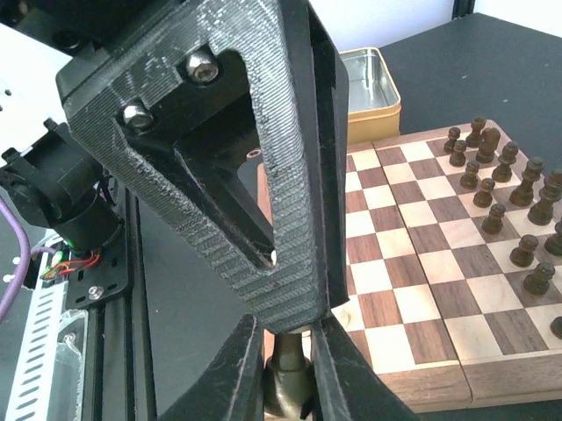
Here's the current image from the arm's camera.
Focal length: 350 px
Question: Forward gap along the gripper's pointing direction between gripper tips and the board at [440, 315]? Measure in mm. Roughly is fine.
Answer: 130 mm

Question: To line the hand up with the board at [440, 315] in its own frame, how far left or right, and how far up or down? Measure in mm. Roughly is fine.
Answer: 119 mm to the right / 113 mm down

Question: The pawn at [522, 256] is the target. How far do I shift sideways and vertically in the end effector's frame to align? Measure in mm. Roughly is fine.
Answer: 187 mm to the right / 77 mm down

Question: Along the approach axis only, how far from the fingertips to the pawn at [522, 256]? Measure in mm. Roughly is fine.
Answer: 157 mm

